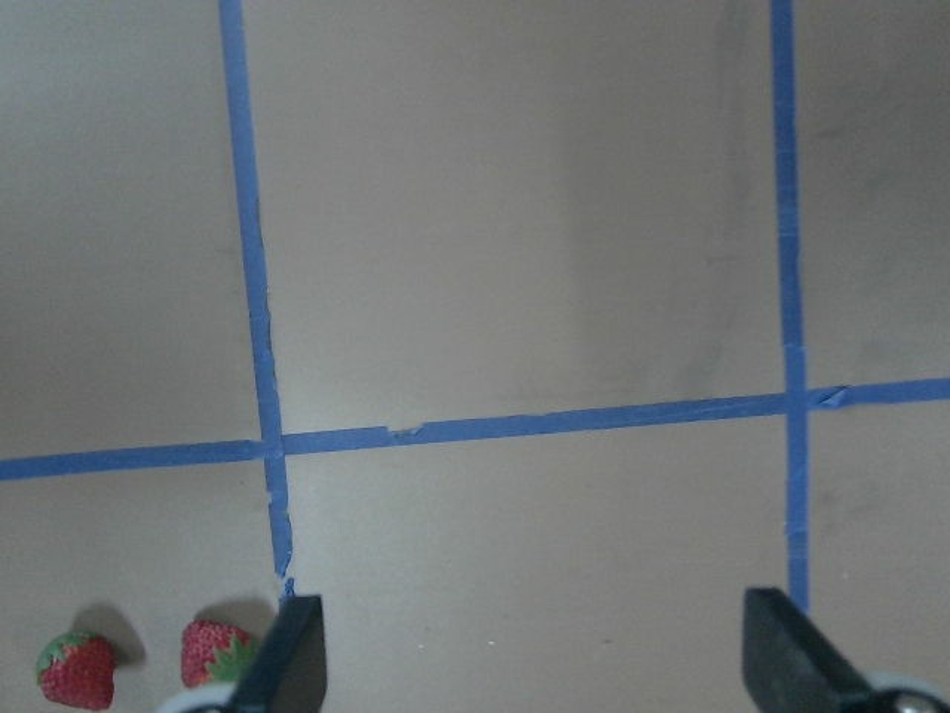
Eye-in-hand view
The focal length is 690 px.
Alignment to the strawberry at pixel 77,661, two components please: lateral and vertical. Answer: left 7.6 in, down 3.7 in
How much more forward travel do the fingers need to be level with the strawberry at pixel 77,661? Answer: approximately 5.4 in
